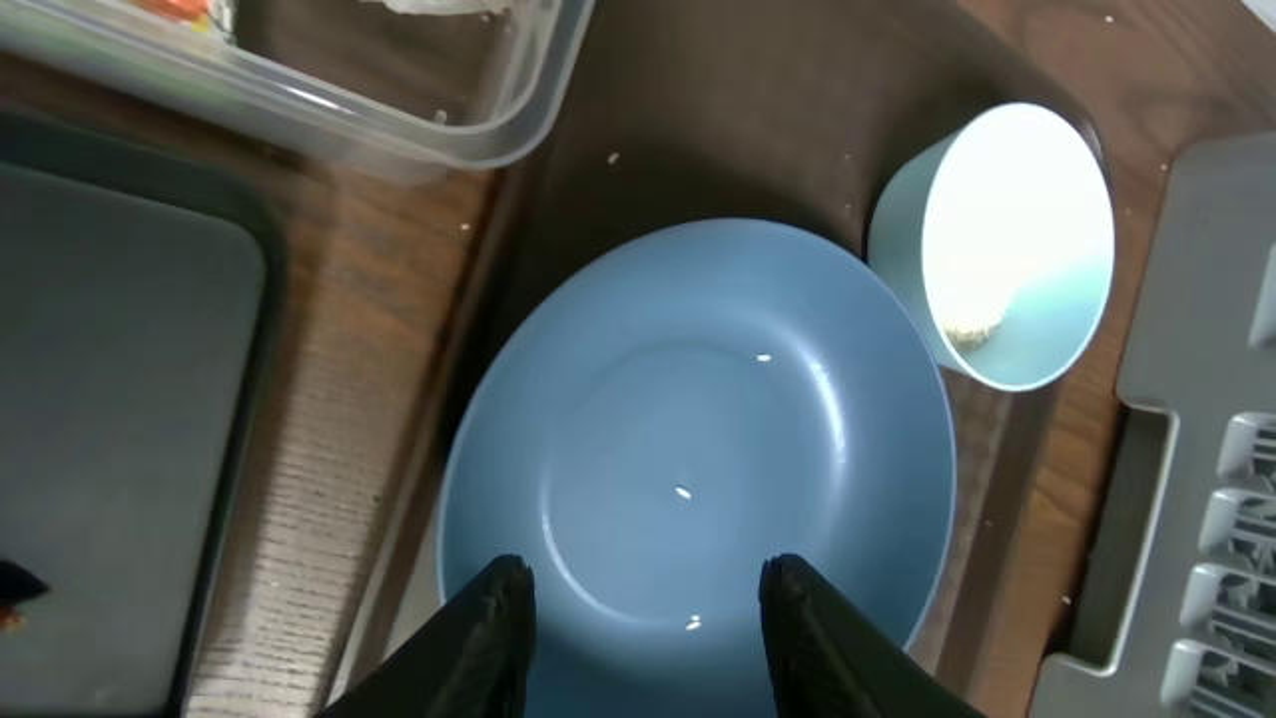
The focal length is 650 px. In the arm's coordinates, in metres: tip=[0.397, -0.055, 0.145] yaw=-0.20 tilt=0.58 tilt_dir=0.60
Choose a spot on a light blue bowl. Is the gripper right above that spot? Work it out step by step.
Light blue bowl: at (706, 427)
Spot straight below the gripper: (482, 450)
Offset right in the picture ≈ 0.097 m
Offset up in the picture ≈ -0.003 m
Picture right, in the arm's axes = (cos(yaw), sin(yaw)) = (cos(-0.20), sin(-0.20)) = (0.980, -0.199)
Picture up, in the arm's axes = (-sin(yaw), cos(yaw)) = (0.199, 0.980)
Move = offset right × picture right + offset up × picture up = 0.097 × (0.980, -0.199) + (-0.003) × (0.199, 0.980) = (0.094, -0.022) m
New position = tip + move = (0.397, -0.055) + (0.094, -0.022) = (0.491, -0.077) m
Length of the move = √(0.094² + (-0.022)²) = 0.097 m
Lined up (within 0.02 m)? 0.097 ≥ 0.02, so no
